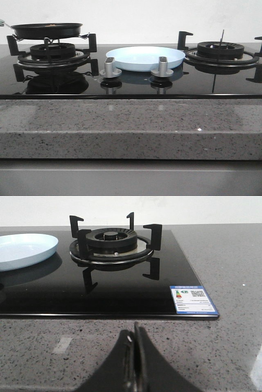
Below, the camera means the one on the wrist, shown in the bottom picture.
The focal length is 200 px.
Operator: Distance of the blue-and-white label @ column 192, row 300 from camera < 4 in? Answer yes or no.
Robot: no
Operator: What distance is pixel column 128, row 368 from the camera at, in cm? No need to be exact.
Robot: About 8 cm.
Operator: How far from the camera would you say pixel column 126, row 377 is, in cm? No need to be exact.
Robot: The depth is 7 cm.
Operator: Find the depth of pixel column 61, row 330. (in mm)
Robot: Depth: 218 mm.
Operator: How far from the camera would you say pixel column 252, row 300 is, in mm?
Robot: About 266 mm.
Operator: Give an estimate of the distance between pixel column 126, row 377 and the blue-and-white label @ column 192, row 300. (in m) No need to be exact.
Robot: That's roughly 0.20 m.
